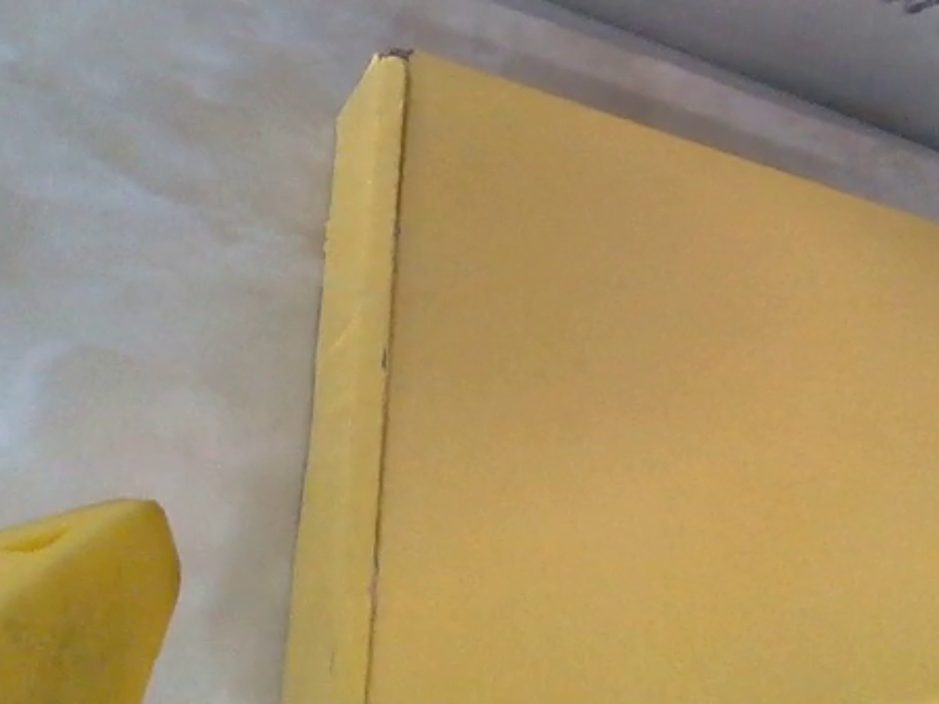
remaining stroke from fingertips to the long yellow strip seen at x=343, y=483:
37 mm
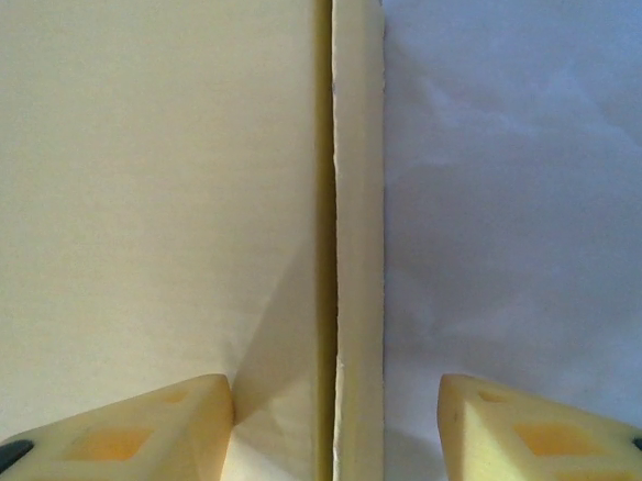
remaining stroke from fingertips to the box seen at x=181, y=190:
27 mm
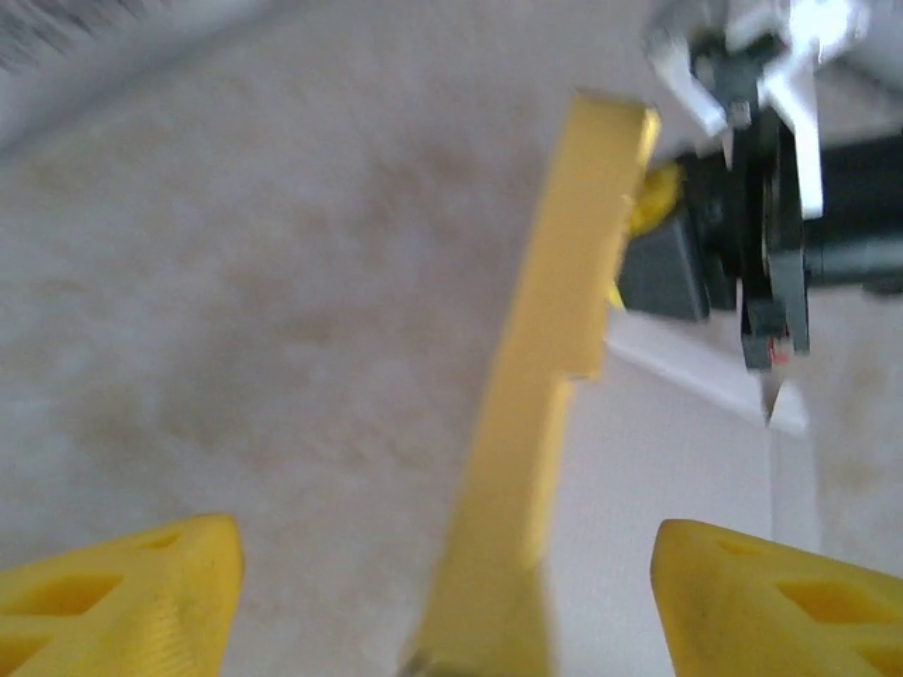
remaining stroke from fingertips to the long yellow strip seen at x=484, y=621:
18 mm
